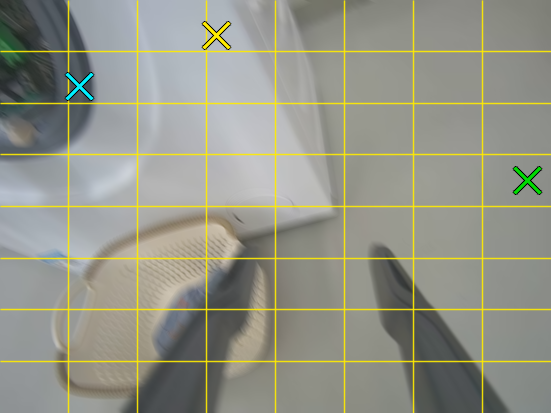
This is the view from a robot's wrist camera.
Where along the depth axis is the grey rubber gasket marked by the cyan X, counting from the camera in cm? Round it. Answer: 29 cm
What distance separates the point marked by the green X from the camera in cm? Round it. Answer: 36 cm
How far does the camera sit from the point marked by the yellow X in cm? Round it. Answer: 23 cm
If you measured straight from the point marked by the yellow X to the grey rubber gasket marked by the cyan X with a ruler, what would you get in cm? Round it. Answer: 16 cm
